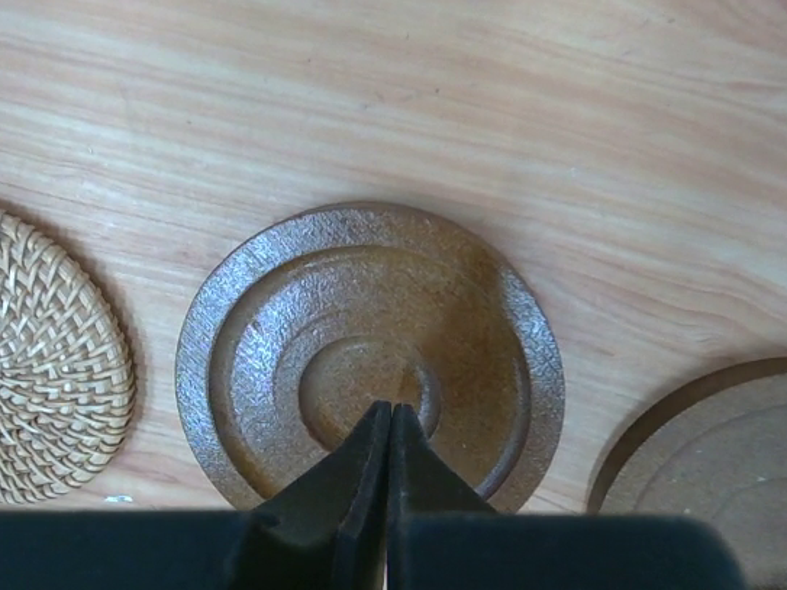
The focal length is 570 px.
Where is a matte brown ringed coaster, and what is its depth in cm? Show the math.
Position in the image: (351, 305)
Opposite edges: (177, 355), (560, 357)
Size in the image = sqrt((560 - 177)**2 + (357 - 355)**2) = 383 px
True size ~ 10.6 cm
Distance = focal length * true size / size in the image = 570 * 10.6 / 383 = 15.8 cm
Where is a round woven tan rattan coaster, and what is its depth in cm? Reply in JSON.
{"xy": [45, 376], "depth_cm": 16.8}
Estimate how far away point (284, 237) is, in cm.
14.7
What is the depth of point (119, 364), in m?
0.17
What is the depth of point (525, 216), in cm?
14.9
